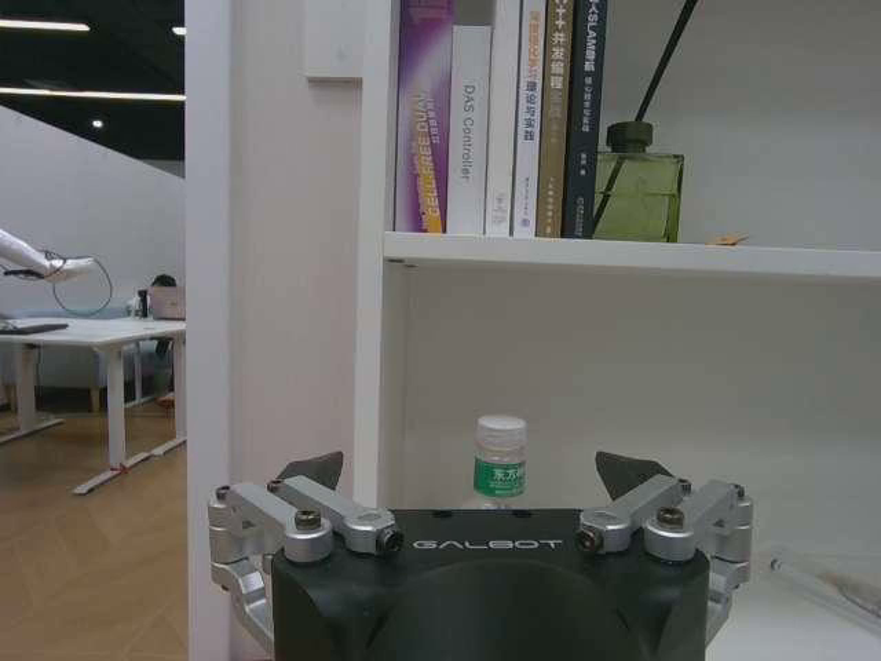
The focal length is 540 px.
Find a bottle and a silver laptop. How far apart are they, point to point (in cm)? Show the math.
Bottle: at (500, 444), depth: about 41.9 cm
Silver laptop: at (167, 299), depth: about 391.5 cm
Difference in the image plane: about 205.5 cm
Depth difference = 391.5 - 41.9 = 349.6 cm
Distance = sqrt(difference in the image plane^2 + depth difference^2) = sqrt(205.5^2 + 349.6^2) = 405.5 cm
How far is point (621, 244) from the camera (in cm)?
38.2
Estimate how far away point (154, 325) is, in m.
3.318
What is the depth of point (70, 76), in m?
5.487
